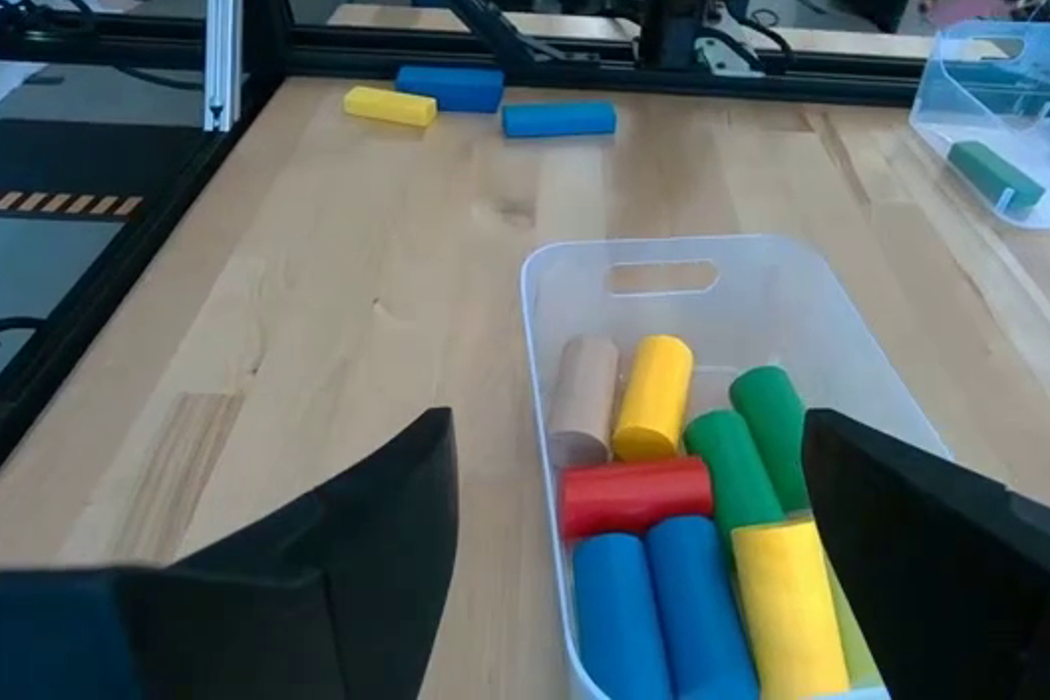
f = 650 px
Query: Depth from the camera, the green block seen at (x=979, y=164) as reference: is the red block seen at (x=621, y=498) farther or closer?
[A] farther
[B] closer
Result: B
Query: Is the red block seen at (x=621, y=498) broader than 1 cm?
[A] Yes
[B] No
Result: A
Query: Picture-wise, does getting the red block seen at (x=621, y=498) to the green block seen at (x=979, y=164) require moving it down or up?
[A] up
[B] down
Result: A
